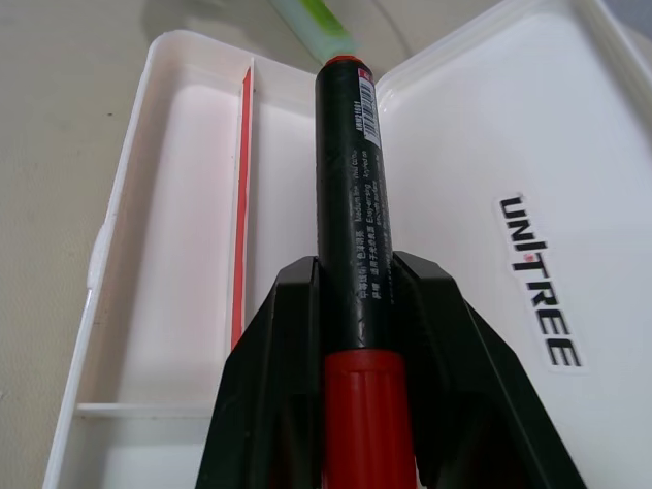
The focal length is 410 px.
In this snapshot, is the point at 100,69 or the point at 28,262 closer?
the point at 28,262

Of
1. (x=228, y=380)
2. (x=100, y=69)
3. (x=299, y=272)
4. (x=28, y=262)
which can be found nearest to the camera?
(x=228, y=380)

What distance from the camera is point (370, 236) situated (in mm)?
91

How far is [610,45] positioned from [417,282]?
0.12 m

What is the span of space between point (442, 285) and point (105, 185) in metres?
0.14

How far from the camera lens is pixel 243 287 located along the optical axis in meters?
0.14

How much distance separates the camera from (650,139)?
12.6 centimetres

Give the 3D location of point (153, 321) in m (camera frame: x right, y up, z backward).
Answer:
(-0.057, -0.025, -0.133)

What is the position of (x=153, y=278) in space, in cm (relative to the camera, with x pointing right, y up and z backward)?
(-6.0, -1.2, -14.0)

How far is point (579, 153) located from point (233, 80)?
0.15m

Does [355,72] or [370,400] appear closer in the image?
[370,400]

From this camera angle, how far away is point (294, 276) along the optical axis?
0.08 m

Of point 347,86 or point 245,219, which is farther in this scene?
point 245,219

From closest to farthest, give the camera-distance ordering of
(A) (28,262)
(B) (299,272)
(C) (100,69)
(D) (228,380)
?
(D) (228,380) < (B) (299,272) < (A) (28,262) < (C) (100,69)

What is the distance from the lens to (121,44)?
196 mm

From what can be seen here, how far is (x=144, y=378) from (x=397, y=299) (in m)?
0.09

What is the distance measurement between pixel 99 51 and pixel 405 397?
0.678 feet

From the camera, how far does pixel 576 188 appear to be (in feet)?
0.45

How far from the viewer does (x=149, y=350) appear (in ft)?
0.42

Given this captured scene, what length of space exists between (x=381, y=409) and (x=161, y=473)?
80 millimetres

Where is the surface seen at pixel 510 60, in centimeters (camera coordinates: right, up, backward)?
(7.7, 7.7, -17.0)

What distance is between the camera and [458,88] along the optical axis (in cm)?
18.7

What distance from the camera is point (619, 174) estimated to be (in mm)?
130
